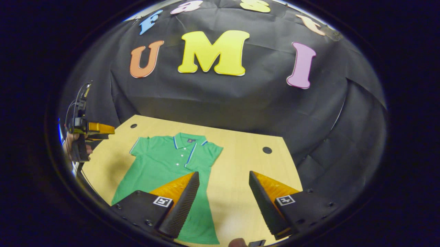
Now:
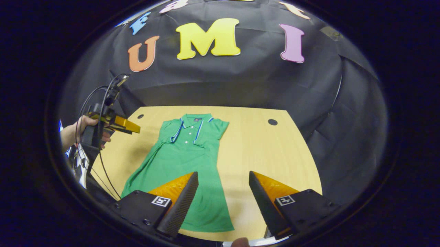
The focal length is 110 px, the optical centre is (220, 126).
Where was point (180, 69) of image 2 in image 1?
[180, 83]
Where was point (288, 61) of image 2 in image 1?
[293, 87]
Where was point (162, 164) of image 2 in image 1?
[151, 184]
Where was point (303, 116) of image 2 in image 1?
[297, 144]
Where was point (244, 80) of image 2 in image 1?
[244, 104]
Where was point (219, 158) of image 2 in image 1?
[209, 185]
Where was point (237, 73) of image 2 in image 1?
[238, 96]
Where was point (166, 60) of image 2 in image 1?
[166, 70]
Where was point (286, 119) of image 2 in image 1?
[281, 146]
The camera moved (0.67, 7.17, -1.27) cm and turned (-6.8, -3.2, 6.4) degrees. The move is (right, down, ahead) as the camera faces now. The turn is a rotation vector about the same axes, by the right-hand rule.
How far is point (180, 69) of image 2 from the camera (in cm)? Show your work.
Same point in image 1: (180, 83)
Lens distortion: too large to triangulate
Depth by eye ≈ 53.8 cm
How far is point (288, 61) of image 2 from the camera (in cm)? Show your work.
Same point in image 1: (293, 87)
Lens distortion: too large to triangulate
Depth by eye ≈ 40.5 cm
